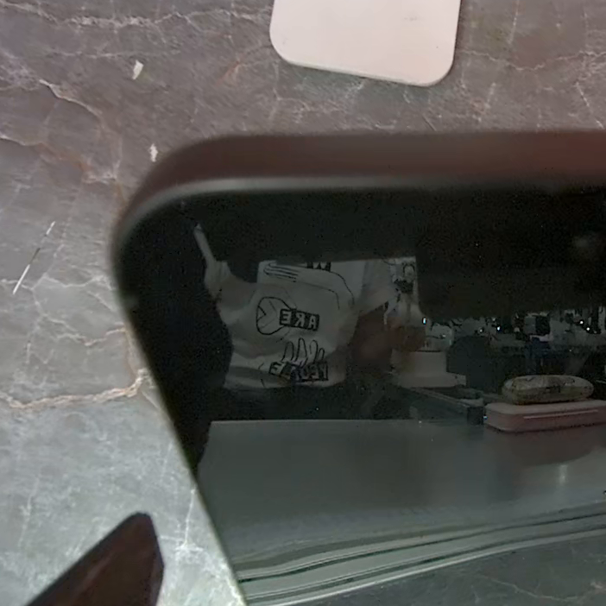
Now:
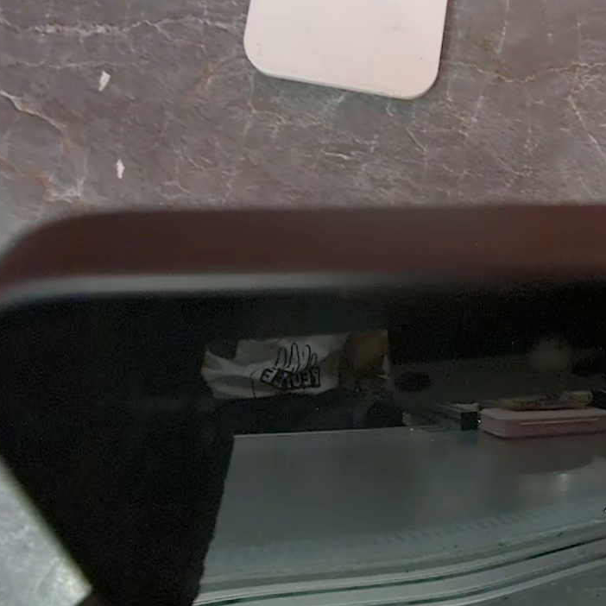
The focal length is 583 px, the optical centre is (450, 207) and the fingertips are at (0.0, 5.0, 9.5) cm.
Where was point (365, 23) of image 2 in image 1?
[384, 14]
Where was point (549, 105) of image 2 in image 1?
[558, 92]
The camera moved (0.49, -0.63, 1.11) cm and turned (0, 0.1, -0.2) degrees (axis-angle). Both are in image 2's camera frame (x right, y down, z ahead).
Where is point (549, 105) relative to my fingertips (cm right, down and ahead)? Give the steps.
Same point in image 1: (558, 92)
Lens distortion: small, but non-square pixels can throw off triangulation
Depth by eye ≈ 21.1 cm
Right of the camera ≈ 3.6 cm
Down from the camera ≈ -3.5 cm
From the fingertips = (right, down, depth) - fingertips = (3.6, -3.5, 21.1) - (0.0, 5.0, 9.5) = (3.6, -8.5, 11.6) cm
Between the fingers? no
